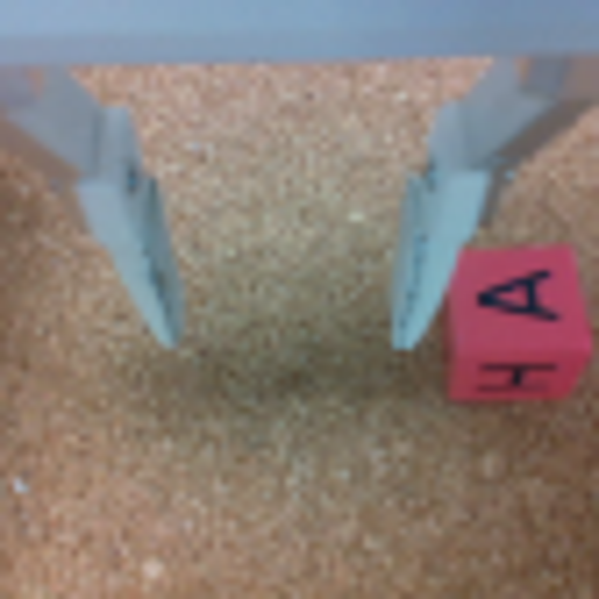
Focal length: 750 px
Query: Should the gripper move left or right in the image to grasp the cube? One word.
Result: Right
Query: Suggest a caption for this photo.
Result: An open gripper hovers over a speckled brown surface beside a lettered cube.
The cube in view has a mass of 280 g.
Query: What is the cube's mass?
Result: The cube has a mass of 280 g.
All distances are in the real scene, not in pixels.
Query: dist the point at column 267, row 160 to the point at column 481, row 345? Round it.
Result: Approximately 0.12 m
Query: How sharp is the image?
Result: The image is rather blurry, with soft edges and little fine detail.
Query: in the picture how much farther away the point at column 267, row 160 is than the block seen at column 524, row 331
Round it.
Result: Approximately 0.08 m
